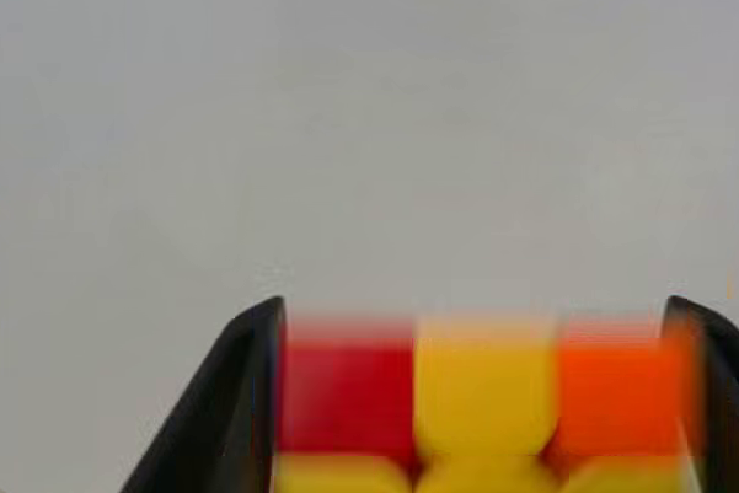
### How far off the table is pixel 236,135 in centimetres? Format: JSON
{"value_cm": 0.0}

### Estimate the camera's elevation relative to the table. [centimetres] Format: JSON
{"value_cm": 20.8}

